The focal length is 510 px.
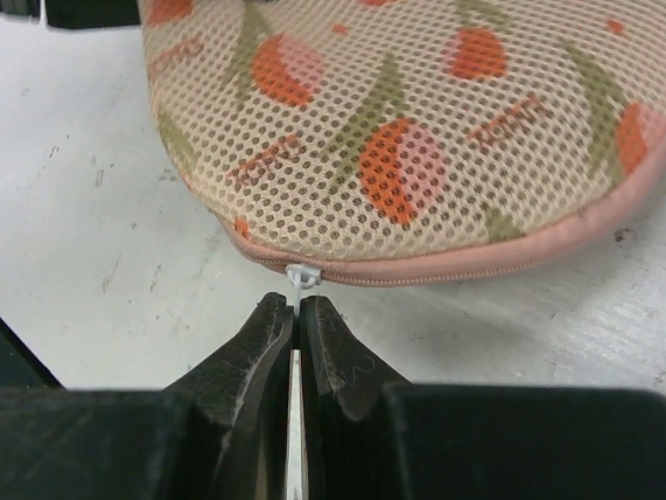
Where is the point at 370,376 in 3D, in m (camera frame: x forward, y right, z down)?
(0.085, 0.006, 0.021)

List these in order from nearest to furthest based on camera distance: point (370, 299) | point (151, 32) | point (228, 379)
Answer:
point (228, 379), point (151, 32), point (370, 299)

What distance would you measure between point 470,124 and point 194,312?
16.0cm

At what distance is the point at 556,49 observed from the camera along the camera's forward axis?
0.480 feet

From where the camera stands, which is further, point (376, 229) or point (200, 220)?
point (200, 220)

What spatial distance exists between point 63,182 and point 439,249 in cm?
28.3

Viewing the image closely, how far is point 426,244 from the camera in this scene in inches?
5.08

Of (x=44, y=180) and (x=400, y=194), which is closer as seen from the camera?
(x=400, y=194)

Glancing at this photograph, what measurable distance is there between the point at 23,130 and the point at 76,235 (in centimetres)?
12.8

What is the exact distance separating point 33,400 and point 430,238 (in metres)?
0.107

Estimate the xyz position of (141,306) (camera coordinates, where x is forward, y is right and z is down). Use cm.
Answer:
(25.8, -9.9, 2.9)

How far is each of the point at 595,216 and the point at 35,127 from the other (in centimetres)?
37.1

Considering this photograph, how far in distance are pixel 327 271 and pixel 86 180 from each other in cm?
23.7

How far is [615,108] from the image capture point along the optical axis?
139mm

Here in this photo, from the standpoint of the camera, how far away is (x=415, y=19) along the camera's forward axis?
0.157 metres

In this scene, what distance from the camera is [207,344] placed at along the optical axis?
0.233 meters

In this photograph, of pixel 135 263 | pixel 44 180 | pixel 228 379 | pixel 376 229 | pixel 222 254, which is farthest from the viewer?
pixel 44 180

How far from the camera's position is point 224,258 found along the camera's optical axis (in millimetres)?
242

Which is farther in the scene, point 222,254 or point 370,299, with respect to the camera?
point 222,254

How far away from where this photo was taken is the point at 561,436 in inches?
1.30

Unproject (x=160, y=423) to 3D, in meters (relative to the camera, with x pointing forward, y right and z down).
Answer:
(0.036, -0.013, 0.013)

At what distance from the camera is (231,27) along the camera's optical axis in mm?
162

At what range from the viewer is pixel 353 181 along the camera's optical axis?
13.4 centimetres
